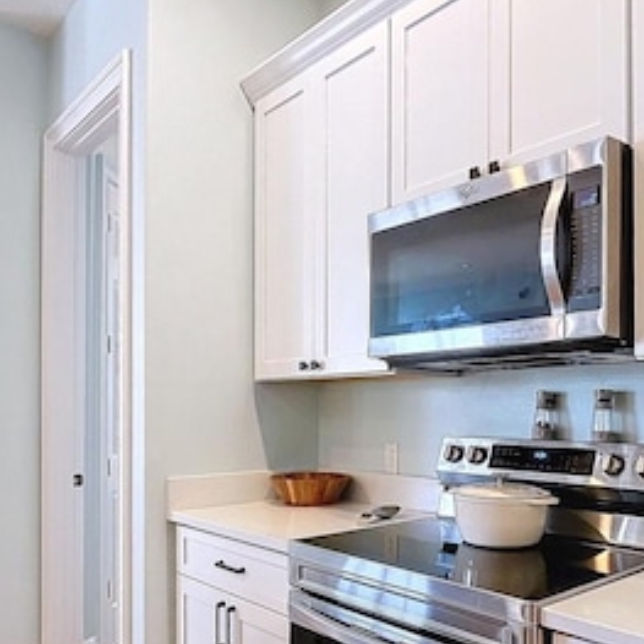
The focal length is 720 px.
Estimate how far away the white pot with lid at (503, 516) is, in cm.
175.9
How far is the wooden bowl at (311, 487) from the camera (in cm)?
252.5
